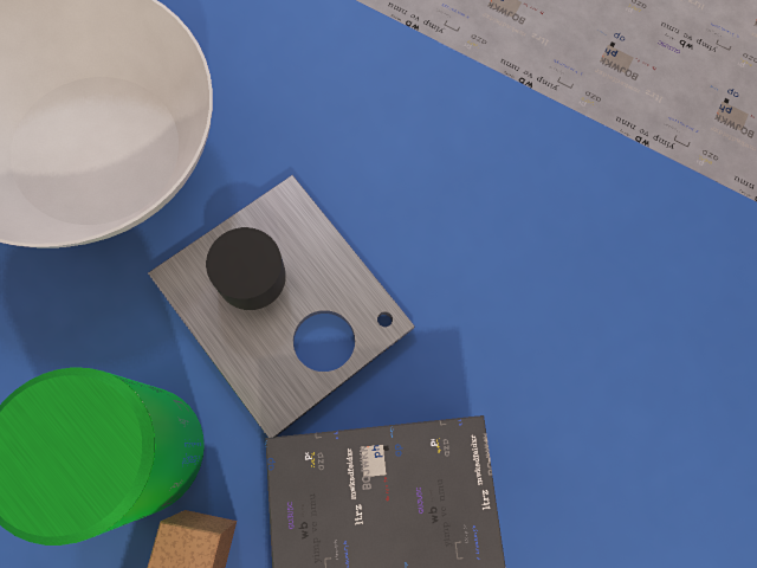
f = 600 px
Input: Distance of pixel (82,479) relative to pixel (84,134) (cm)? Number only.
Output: 25.0
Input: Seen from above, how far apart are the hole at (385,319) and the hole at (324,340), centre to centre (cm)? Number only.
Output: 4.1
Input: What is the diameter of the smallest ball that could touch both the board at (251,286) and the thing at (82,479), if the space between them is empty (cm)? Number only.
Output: 2.6
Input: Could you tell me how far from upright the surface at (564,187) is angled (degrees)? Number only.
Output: 90
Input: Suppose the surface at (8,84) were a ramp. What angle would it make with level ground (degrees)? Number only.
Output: 54
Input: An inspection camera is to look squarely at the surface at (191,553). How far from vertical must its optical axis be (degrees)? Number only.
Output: 0
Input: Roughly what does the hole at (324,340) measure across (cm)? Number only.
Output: 3.9
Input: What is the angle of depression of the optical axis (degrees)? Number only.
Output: 75
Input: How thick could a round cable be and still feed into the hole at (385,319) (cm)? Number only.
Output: 1.0
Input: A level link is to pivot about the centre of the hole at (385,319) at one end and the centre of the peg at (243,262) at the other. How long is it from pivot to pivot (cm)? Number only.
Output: 9.0
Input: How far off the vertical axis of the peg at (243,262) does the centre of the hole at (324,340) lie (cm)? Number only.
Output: 6.3
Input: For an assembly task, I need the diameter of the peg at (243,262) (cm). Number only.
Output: 4.4
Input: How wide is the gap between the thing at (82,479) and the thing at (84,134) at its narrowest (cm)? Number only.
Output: 7.6
